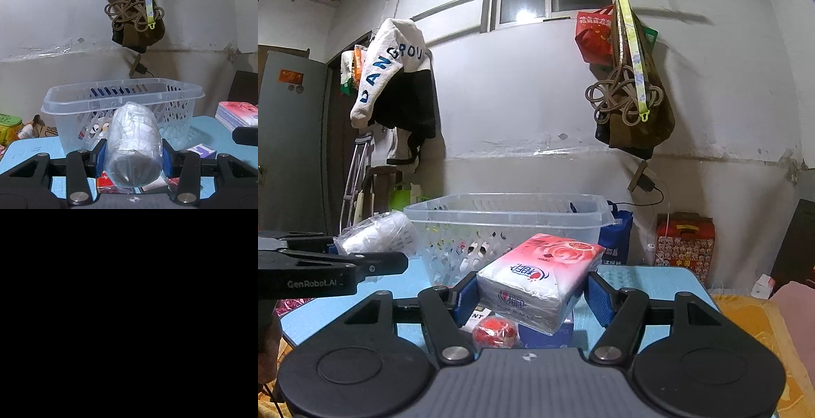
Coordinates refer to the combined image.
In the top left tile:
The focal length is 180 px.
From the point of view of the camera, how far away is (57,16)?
0.93 meters

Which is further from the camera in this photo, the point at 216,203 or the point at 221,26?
the point at 221,26

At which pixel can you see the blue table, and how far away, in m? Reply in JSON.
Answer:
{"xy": [30, 148], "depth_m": 0.363}

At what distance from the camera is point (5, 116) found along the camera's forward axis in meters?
0.92

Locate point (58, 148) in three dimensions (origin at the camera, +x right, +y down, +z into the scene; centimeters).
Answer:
(-15.5, 9.7, 37.0)

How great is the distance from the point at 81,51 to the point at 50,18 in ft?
0.94

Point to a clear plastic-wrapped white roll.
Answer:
(134, 143)

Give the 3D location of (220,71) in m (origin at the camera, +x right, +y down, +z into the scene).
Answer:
(0.703, -0.254, 1.266)

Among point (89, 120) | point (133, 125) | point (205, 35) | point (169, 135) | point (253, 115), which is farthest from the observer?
point (205, 35)

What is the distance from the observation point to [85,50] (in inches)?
40.13

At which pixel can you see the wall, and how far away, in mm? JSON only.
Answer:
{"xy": [94, 18], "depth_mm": 988}

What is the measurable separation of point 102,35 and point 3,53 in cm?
63.2

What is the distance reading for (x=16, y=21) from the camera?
34.23 inches

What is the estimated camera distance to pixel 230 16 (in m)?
1.19

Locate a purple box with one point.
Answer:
[202,150]

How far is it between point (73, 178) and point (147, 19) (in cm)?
82.9

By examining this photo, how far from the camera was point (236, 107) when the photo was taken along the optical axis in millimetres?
195

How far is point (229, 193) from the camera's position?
2.08 inches

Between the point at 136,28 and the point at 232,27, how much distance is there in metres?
0.94

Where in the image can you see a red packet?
(108, 182)

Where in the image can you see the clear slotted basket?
[123, 97]

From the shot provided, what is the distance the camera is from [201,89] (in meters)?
0.32

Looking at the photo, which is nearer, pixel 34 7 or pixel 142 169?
pixel 142 169
